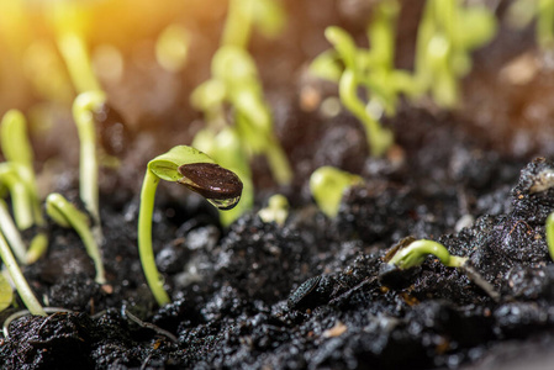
The estimated length of the seed shell on sprout at (212, 183) is 0.4 inches.
End to end, the bent stem at (89, 154) spans about 1.2 inches.
For the seed shell on sprout at (212, 183), the width is 0.2 inches.
The image puts the seed shell on sprout at (212, 183) at a depth of 4.8 inches.
